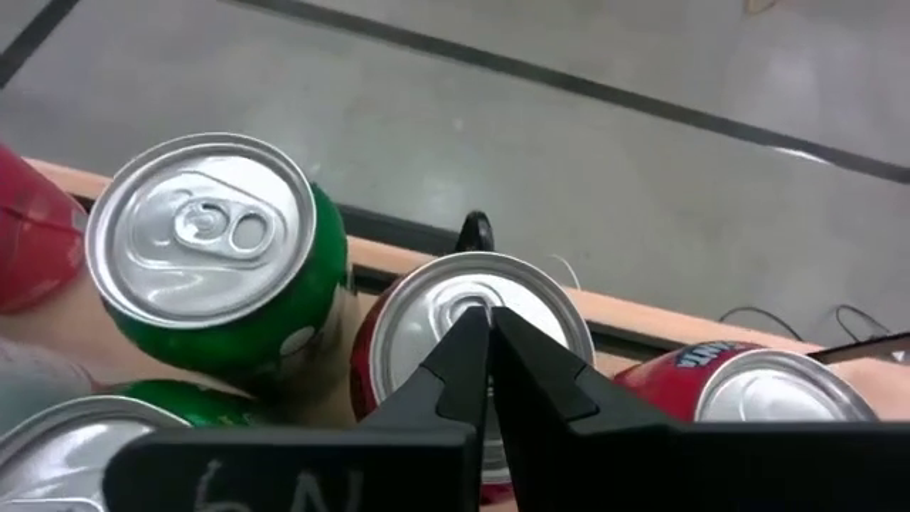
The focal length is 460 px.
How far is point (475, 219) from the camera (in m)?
0.275
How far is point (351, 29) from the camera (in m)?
1.446
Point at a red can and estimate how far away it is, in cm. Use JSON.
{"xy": [43, 215], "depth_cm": 19.2}
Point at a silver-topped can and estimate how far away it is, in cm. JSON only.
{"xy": [216, 242], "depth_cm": 11.0}
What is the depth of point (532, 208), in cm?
127.0
